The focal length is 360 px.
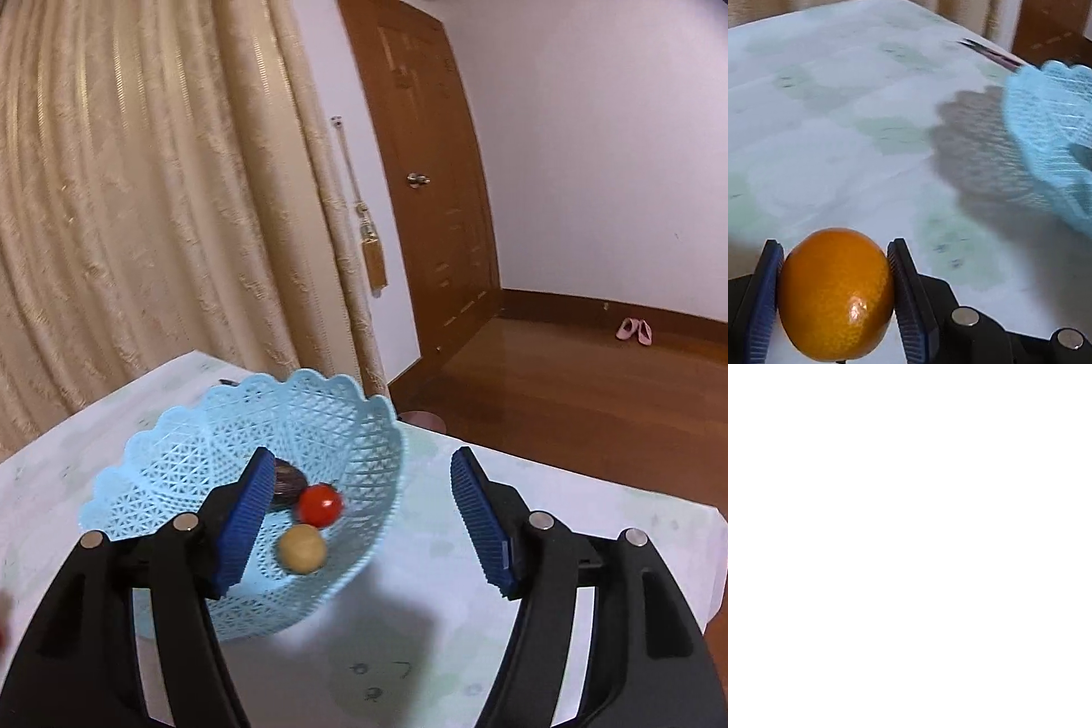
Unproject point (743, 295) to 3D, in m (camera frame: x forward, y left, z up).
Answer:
(0.085, 0.043, -0.031)

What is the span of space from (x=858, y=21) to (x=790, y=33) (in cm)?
10.2

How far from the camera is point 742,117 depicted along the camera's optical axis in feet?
0.991

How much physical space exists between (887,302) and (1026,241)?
175 millimetres

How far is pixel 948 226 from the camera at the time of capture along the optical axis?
0.829 feet

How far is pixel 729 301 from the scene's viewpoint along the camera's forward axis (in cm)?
8.1

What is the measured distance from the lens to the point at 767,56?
37.6 cm

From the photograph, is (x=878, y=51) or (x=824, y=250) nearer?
(x=824, y=250)

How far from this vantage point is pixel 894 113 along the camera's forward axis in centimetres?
33.1

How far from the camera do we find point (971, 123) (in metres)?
0.335

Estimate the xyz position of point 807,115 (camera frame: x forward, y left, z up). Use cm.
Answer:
(31.5, 9.4, 6.2)

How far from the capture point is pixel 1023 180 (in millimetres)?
293

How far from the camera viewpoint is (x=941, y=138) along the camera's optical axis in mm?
316

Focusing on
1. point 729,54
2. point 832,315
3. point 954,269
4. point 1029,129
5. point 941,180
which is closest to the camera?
point 832,315

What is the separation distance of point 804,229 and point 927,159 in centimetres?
11.7

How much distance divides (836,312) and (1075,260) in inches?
8.32

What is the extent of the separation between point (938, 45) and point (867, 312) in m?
0.408

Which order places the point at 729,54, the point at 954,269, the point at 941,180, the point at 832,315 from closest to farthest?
the point at 832,315
the point at 954,269
the point at 941,180
the point at 729,54

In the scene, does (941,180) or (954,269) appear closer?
(954,269)

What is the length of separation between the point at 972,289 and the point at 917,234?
0.176 ft

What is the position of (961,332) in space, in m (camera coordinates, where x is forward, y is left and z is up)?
(0.078, -0.013, -0.035)

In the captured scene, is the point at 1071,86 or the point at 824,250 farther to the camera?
the point at 1071,86

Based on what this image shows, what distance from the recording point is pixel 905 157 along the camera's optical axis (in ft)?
0.965
